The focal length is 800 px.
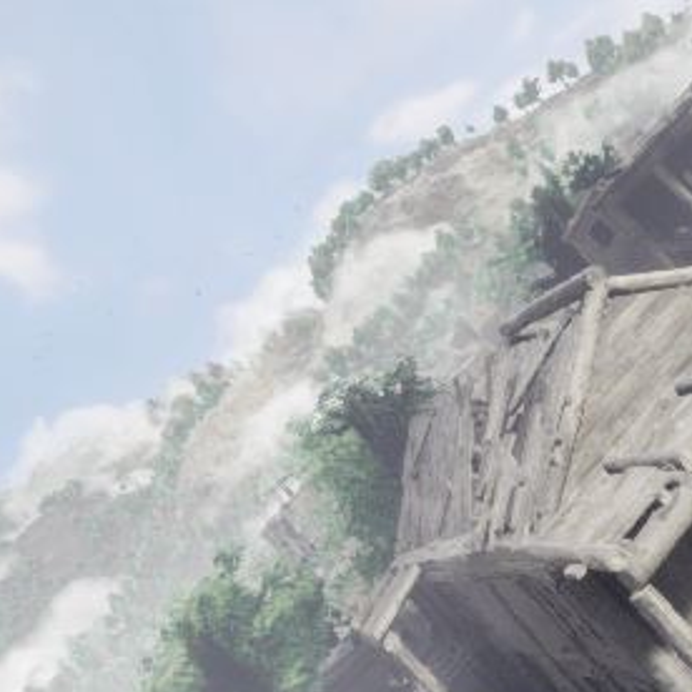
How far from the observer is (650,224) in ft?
108

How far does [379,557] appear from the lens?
106 ft

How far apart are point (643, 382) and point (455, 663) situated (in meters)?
11.8

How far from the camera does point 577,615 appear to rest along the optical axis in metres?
14.1

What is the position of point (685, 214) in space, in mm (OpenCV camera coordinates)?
(14020, -5305, 32352)

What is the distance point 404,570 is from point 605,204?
16.9 m

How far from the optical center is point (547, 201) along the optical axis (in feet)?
134

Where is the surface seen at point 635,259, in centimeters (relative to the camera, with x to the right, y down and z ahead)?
(1184, -342, 3204)

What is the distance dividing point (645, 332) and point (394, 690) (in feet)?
50.3

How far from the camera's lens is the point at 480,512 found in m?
18.6

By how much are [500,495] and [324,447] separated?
62.4 feet

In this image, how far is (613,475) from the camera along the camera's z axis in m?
14.2

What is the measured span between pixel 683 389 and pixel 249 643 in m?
24.3

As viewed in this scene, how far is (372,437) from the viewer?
117 ft

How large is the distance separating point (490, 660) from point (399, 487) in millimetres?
11772

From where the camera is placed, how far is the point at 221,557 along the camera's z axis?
3449 centimetres

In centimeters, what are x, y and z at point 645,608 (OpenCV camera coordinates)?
(468, 408, 1150)

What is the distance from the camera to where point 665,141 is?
2997 centimetres
